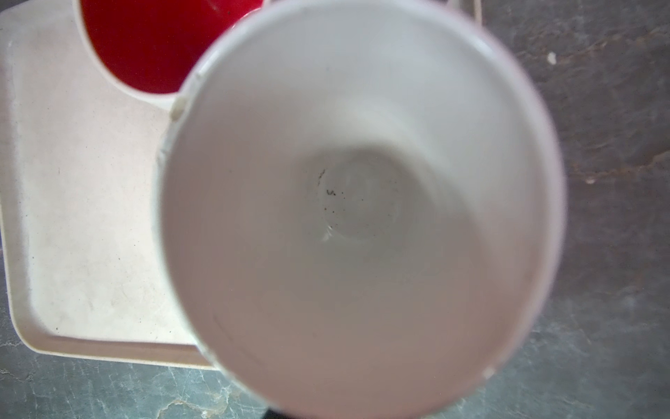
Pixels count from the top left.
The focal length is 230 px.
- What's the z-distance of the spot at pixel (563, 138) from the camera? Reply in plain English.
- It's roughly 129 mm from the lens.
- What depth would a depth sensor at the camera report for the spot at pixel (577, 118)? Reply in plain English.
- Looks like 127 mm.
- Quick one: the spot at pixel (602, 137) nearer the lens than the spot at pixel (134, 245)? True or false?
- true
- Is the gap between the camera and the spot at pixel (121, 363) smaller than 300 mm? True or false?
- true
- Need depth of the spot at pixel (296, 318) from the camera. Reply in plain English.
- Close to 72 mm.
